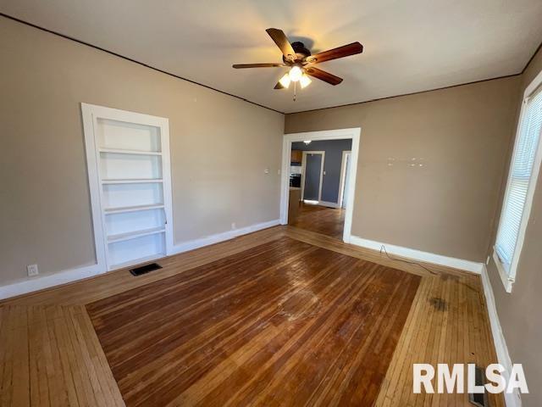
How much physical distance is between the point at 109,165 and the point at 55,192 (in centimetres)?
64

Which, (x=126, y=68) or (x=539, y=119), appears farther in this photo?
(x=126, y=68)

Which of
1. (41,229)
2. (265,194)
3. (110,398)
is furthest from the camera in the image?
(265,194)

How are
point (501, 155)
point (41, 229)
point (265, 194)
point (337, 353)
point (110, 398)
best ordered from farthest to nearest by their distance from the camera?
point (265, 194)
point (501, 155)
point (41, 229)
point (337, 353)
point (110, 398)

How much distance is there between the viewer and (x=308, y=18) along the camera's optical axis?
5.98ft

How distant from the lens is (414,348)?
1.77 m

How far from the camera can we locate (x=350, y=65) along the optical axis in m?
2.57

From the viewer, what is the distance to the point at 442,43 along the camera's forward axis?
6.83ft

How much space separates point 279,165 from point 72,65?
3.78 meters

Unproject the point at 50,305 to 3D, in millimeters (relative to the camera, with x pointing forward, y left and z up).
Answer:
(2131, 2213, -1023)

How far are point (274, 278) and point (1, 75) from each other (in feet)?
11.4

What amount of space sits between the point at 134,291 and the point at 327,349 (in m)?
2.16

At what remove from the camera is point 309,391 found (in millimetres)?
1395

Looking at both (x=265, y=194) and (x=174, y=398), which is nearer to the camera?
(x=174, y=398)

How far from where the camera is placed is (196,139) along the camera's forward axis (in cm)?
351

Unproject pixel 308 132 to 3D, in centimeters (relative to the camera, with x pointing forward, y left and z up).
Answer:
(470, -83, 156)

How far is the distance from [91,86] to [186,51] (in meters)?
1.18

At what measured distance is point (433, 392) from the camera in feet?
4.72

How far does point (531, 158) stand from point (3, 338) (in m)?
4.75

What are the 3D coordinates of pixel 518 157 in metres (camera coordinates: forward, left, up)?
(2.31, -2.70, 0.50)

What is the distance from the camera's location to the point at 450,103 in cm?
310

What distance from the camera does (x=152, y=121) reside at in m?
2.99

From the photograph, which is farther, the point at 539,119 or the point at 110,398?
the point at 539,119
